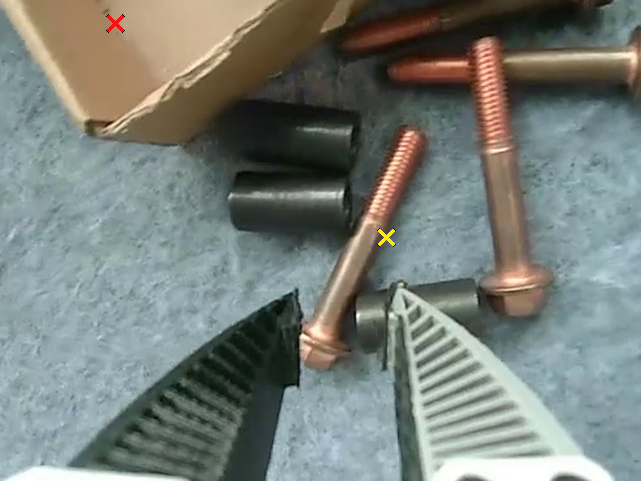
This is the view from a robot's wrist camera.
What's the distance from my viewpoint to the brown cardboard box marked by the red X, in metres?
Roughly 0.190 m
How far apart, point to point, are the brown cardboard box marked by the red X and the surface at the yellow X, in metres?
Roughly 0.112 m
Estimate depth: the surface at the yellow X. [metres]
Roughly 0.177 m
